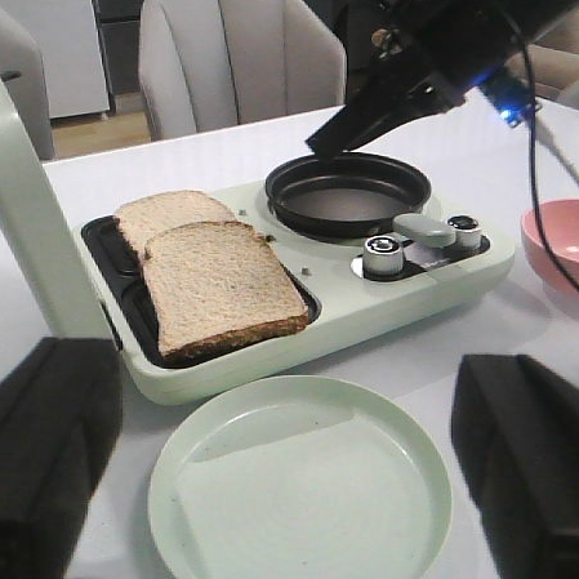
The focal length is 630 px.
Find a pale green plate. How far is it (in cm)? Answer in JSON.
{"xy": [294, 476], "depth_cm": 41.1}
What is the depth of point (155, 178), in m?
0.840
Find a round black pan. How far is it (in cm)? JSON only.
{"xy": [348, 195], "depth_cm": 66.0}
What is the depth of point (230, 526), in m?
0.381
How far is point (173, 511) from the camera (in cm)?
39.0
